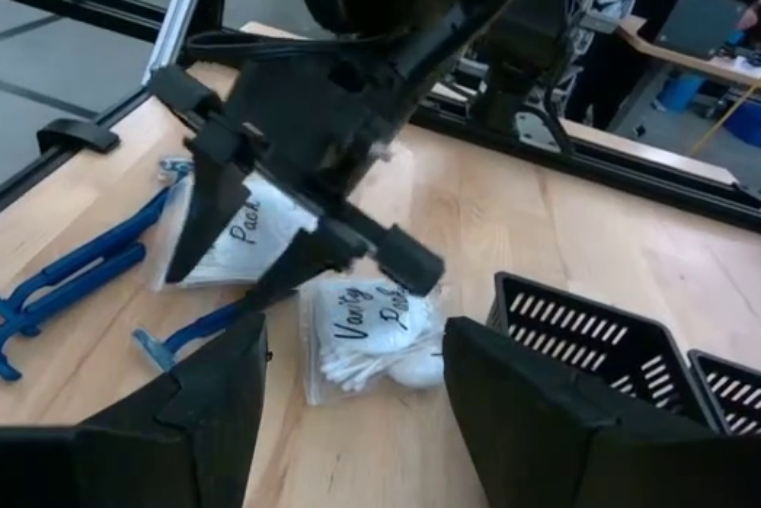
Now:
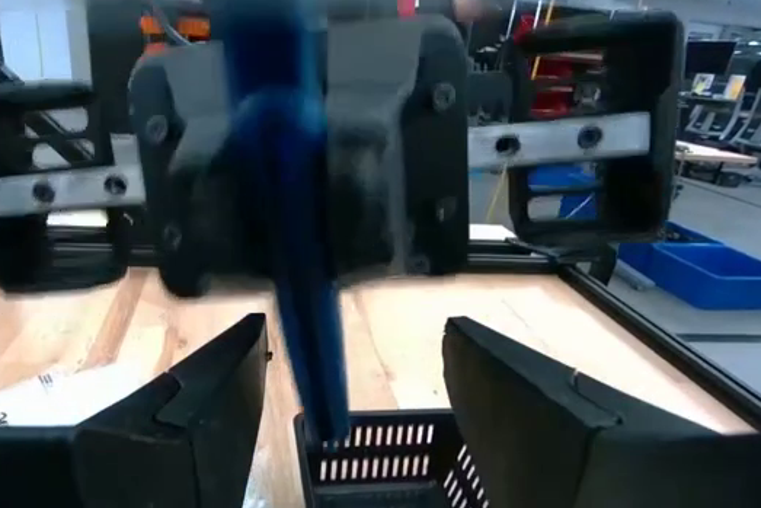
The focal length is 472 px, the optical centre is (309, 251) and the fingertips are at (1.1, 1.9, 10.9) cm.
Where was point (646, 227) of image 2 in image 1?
out of view
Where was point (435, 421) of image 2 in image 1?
[631, 325]
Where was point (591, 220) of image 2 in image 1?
out of view
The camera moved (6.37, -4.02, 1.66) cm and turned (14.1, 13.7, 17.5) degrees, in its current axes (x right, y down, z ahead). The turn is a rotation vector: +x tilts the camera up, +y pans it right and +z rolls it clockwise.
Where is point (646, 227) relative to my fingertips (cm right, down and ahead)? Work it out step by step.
Same point in image 1: out of view, so can't triangulate
Depth by eye ~ 12.3 cm
Right of the camera = (x - centre x) * depth / focal length = (646 - 309) * 12.3 / 472 = 8.8 cm
Down from the camera = (y - centre y) * depth / focal length = (227 - 251) * 12.3 / 472 = -0.6 cm
Offset = (right, down, depth) - fingertips = (8.8, -0.6, 12.3) - (1.1, 1.9, 10.9) = (7.7, -2.5, 1.4) cm
If I closed now, would that point be between the fingertips? no
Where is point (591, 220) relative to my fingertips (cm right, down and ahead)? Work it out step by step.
Same point in image 1: out of view, so can't triangulate
Depth by eye ~ 12.9 cm
Right of the camera = (x - centre x) * depth / focal length = (591 - 309) * 12.9 / 472 = 7.7 cm
Down from the camera = (y - centre y) * depth / focal length = (220 - 251) * 12.9 / 472 = -0.8 cm
Offset = (right, down, depth) - fingertips = (7.7, -0.8, 12.9) - (1.1, 1.9, 10.9) = (6.6, -2.7, 2.0) cm
If I closed now, would that point be between the fingertips? no
